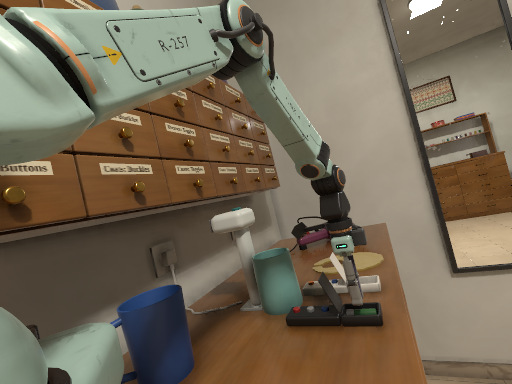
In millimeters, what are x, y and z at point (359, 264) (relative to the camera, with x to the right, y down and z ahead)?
(290, 203, 711)

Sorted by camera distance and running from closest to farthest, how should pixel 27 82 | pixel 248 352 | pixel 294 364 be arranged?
1. pixel 27 82
2. pixel 294 364
3. pixel 248 352

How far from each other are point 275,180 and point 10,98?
103.5 cm

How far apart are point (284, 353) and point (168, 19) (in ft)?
1.49

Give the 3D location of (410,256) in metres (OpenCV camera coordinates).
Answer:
(0.770, 0.321, 1.265)

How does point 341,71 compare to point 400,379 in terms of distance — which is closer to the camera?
point 400,379

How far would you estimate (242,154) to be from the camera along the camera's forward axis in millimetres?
930

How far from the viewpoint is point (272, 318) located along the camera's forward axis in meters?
0.53

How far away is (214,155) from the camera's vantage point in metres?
0.76

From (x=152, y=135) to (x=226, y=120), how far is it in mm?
370

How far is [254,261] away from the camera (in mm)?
564

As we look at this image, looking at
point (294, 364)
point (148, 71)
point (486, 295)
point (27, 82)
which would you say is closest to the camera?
point (27, 82)

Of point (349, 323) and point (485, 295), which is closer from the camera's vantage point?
point (349, 323)

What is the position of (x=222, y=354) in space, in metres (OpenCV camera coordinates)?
(-0.058, 0.284, 0.443)

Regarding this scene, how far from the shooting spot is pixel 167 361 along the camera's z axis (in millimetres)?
388

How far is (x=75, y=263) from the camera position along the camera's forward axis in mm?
523

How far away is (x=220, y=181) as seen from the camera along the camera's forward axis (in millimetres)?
755

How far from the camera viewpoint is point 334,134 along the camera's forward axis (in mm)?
1374

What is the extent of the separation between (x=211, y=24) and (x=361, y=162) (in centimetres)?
124.3

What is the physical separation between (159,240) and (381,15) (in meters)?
1.44

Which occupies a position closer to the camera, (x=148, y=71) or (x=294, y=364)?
(x=148, y=71)

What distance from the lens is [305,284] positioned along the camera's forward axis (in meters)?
0.62

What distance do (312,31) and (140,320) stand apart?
5.054ft
